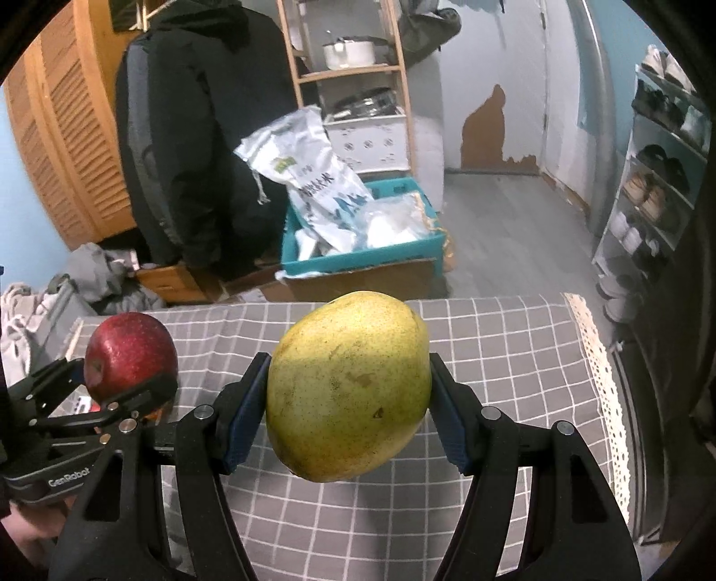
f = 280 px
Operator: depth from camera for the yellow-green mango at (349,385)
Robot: The yellow-green mango at (349,385) has a depth from the camera of 3.4 in.
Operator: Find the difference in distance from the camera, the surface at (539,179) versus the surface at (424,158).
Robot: The surface at (539,179) sits deeper in the scene than the surface at (424,158), by 13.1 in.
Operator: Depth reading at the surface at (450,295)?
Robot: The camera sees the surface at (450,295) at a depth of 34.4 in.
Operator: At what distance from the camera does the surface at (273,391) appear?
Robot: The range from the camera to the surface at (273,391) is 3.7 in.
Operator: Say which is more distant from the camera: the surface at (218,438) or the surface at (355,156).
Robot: For the surface at (218,438) versus the surface at (355,156), the deeper object is the surface at (355,156).
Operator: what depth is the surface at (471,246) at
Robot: By my estimate, the surface at (471,246) is 40.3 in from the camera.
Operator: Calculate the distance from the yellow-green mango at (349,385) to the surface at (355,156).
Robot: Straight-line distance, the yellow-green mango at (349,385) to the surface at (355,156): 28.9 in.
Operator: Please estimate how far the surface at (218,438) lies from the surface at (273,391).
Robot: Between the surface at (218,438) and the surface at (273,391), the distance is 1.2 in.
